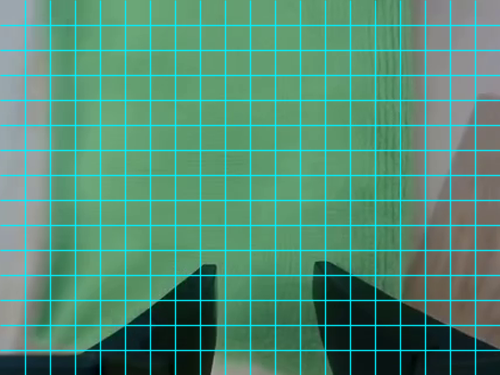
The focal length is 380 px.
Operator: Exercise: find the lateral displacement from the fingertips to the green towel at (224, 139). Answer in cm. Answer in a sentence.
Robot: Measured sideways from the fingers, the position of the green towel at (224, 139) is 1.1 centimetres to the left.
